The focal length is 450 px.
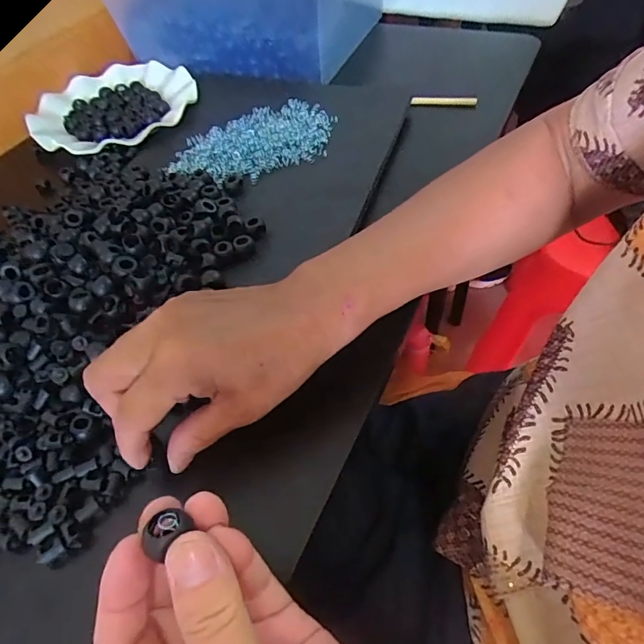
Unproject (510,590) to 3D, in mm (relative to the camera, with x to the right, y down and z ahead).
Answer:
(103, 146, 247)

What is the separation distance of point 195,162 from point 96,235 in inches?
4.96

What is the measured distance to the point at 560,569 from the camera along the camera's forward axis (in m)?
0.220

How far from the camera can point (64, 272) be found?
12.93 inches

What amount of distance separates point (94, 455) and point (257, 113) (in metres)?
0.371

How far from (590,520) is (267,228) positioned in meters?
0.285

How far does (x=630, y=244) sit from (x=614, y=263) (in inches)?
0.51

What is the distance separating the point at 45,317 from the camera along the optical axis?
305 millimetres

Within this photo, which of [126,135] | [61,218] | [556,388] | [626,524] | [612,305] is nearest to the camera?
[626,524]

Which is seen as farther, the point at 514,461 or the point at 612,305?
the point at 514,461

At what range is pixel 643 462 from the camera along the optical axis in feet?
0.689

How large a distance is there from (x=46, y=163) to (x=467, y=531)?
1.778 feet

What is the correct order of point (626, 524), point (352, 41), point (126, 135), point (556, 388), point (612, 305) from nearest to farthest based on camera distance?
point (626, 524), point (612, 305), point (556, 388), point (126, 135), point (352, 41)

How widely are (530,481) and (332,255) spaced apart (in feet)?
0.572

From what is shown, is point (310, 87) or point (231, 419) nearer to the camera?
point (231, 419)

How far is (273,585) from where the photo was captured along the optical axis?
18.3cm

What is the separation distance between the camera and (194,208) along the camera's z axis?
14.97 inches

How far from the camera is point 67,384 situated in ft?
0.937

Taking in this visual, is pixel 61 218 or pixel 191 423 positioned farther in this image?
pixel 61 218

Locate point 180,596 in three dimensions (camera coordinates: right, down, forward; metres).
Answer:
(-0.047, 0.090, 0.149)

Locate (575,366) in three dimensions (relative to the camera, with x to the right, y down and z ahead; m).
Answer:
(0.143, 0.025, 0.257)

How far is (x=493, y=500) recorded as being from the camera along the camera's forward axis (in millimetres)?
261

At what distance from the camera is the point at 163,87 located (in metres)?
0.570
